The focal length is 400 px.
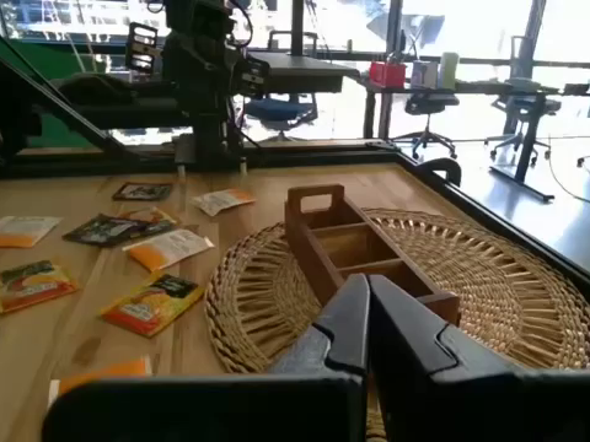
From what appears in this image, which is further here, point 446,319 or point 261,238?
point 261,238

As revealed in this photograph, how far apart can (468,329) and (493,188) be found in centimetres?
300.9

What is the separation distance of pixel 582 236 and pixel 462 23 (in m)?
2.176

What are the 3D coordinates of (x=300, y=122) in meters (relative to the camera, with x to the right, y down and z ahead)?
(0.052, -0.790, 3.198)

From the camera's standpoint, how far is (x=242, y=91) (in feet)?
1.908

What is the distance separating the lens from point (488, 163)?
347.3cm

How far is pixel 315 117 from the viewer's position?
3.210 metres

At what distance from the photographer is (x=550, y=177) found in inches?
126.83

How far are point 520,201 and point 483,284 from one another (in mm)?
2771

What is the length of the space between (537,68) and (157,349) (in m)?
4.521

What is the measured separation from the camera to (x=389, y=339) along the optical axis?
79 millimetres

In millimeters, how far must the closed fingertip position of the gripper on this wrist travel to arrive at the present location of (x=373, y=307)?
23

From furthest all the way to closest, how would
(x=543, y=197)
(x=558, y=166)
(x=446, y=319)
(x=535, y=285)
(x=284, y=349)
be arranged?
(x=558, y=166)
(x=543, y=197)
(x=535, y=285)
(x=284, y=349)
(x=446, y=319)

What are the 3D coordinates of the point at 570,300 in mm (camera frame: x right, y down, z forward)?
(275, 79, 370)

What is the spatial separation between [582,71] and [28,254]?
16.036ft

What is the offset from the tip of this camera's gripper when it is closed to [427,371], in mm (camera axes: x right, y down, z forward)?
(-2, 4, -49)

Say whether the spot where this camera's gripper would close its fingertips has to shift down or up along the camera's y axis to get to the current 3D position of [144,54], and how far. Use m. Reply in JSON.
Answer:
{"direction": "up", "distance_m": 0.228}

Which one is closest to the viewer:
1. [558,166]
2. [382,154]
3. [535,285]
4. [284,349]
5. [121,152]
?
[284,349]

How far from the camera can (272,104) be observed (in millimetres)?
3026

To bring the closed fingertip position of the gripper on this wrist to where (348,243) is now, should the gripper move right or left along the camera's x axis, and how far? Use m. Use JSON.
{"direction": "right", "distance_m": 0.036}

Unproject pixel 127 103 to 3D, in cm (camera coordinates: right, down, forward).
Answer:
(-37.8, -26.7, 94.3)

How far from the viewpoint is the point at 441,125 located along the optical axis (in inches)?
140.45

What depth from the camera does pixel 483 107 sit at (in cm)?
354.1

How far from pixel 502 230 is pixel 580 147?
179.23 inches

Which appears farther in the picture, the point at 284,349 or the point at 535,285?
the point at 535,285

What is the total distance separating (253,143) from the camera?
2.621 ft

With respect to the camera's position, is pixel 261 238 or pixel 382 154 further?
pixel 382 154
